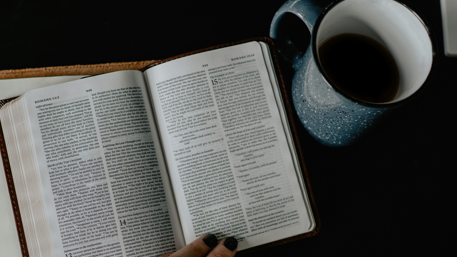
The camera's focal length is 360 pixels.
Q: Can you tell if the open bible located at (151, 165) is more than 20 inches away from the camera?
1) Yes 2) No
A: 2
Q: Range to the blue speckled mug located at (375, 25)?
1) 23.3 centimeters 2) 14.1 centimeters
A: 1
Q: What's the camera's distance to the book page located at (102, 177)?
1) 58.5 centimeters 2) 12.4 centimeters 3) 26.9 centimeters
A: 3
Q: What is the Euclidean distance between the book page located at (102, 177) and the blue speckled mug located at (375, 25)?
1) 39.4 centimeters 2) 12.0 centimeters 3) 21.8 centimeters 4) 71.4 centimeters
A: 3
